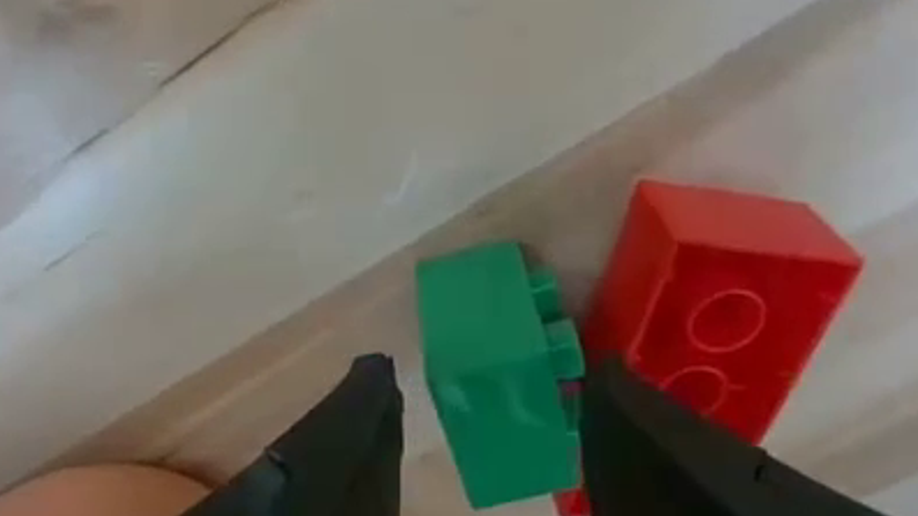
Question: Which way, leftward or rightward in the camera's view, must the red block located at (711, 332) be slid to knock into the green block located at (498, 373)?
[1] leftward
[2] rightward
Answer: [1] leftward

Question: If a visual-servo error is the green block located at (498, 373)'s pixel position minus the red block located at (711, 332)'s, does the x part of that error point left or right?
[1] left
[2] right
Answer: [1] left

